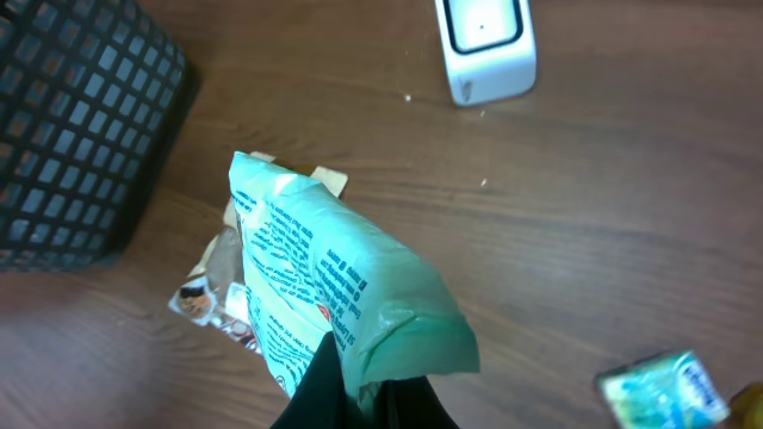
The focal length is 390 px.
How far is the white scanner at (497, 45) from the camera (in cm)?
37.7
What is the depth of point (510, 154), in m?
0.42
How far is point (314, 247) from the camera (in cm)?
10.0
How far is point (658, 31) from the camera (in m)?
0.40
